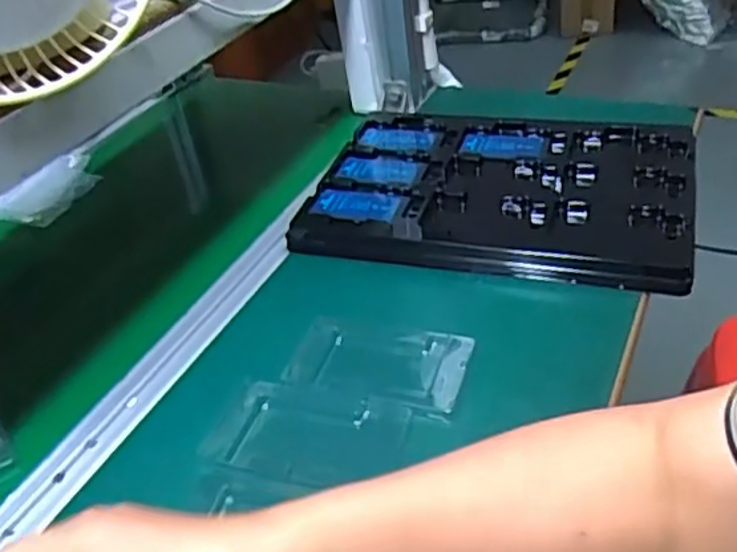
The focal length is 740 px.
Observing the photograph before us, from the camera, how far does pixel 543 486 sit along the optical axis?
0.349 metres

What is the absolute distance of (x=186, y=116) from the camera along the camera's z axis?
100.6 centimetres

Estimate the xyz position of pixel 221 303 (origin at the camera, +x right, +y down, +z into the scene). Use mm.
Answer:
(-123, 23, 621)

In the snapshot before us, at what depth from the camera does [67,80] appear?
0.416m

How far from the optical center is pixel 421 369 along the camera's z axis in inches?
20.37

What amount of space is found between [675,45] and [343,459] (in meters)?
2.375

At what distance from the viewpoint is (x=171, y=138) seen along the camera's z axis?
3.295 ft

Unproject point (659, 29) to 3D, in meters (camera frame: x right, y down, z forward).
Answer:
(0.946, -0.801, 2.390)

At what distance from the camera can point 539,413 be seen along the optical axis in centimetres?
49.6

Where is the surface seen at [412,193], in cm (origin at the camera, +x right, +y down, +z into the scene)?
(4.0, -7.6, 67.5)

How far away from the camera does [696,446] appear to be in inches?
13.73

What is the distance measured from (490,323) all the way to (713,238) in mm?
1530

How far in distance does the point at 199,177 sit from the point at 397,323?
23.00 inches

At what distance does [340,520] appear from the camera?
0.336 meters

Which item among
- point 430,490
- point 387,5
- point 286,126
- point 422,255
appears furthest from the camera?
point 286,126

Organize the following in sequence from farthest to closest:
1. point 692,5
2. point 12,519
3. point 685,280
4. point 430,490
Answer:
point 692,5
point 685,280
point 12,519
point 430,490

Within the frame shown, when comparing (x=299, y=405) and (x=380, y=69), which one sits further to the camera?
(x=380, y=69)

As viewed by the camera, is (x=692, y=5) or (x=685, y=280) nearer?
(x=685, y=280)

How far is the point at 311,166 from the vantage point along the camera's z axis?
0.901m

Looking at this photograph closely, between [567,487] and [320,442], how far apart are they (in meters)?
0.189

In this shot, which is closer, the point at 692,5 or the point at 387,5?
the point at 387,5

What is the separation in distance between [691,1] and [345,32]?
193.4cm

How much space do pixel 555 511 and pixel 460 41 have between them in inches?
97.41
